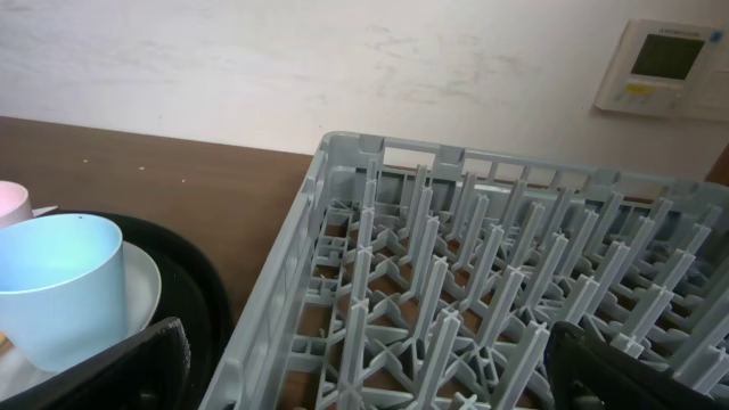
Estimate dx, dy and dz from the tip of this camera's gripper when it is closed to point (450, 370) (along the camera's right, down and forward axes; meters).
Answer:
(0.063, 0.083, 0.166)

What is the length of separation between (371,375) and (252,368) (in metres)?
0.11

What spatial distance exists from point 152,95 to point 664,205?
2.325 feet

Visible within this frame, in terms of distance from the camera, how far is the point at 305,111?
0.59 m

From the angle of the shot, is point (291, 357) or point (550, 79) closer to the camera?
point (291, 357)

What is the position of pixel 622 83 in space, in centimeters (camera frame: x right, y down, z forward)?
(38.1, -17.5, 53.4)

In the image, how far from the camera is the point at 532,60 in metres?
0.54

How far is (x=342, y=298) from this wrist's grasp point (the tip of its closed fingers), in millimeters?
234

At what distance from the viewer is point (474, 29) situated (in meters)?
0.52

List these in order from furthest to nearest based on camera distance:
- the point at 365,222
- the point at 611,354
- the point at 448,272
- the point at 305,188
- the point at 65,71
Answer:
the point at 65,71 → the point at 448,272 → the point at 365,222 → the point at 305,188 → the point at 611,354

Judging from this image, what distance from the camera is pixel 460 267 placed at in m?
0.39

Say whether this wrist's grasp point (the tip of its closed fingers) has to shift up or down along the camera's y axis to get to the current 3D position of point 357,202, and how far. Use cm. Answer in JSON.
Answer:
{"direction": "up", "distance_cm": 3.7}

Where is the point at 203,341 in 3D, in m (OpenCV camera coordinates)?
(-0.121, 0.105, 0.280)

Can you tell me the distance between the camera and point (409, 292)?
337mm

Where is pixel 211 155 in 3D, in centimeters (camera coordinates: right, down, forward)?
(-23.4, -7.6, 57.6)

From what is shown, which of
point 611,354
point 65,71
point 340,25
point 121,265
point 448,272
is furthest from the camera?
point 65,71

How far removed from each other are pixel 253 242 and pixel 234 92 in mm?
289

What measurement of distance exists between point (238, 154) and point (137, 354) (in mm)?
551

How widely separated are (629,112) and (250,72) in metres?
0.58

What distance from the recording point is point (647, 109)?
0.55 metres

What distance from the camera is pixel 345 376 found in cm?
24.5

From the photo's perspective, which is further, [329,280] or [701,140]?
[701,140]

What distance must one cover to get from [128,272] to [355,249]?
210 millimetres

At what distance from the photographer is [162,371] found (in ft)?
0.28

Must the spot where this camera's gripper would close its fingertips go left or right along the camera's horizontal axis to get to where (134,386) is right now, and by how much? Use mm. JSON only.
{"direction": "left", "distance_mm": 46}

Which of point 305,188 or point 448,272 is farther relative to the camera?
point 448,272

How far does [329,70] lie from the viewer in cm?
55.6
